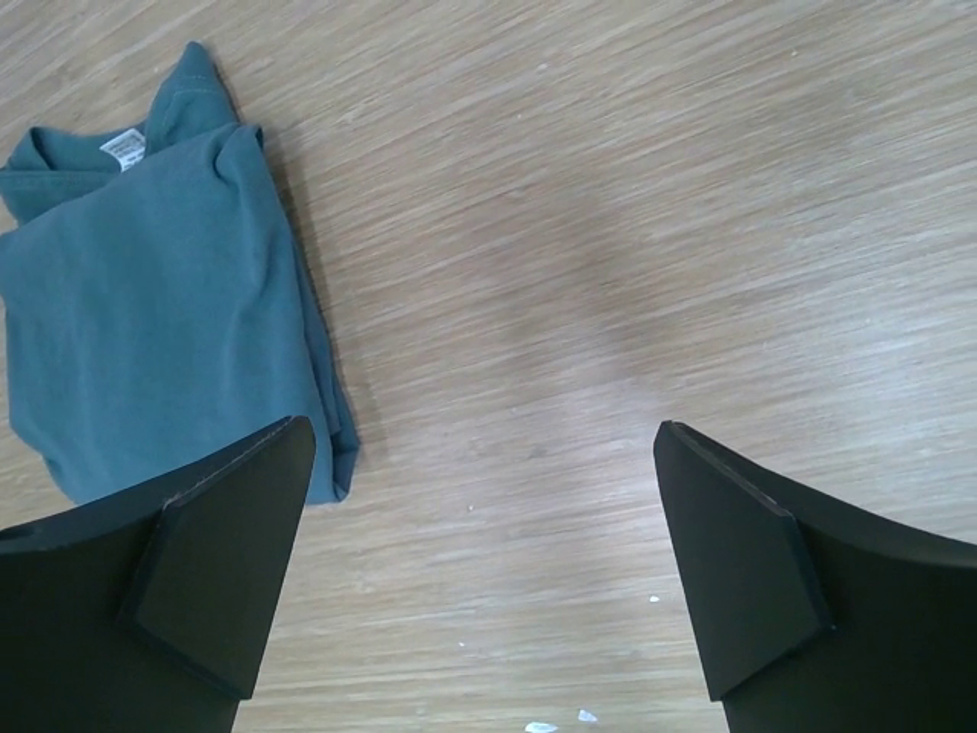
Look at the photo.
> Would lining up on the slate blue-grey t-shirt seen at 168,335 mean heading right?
no
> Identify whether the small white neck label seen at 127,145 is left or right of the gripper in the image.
left
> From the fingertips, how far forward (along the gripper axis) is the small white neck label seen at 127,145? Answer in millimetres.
235
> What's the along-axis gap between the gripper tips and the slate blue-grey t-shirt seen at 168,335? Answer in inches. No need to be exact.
5
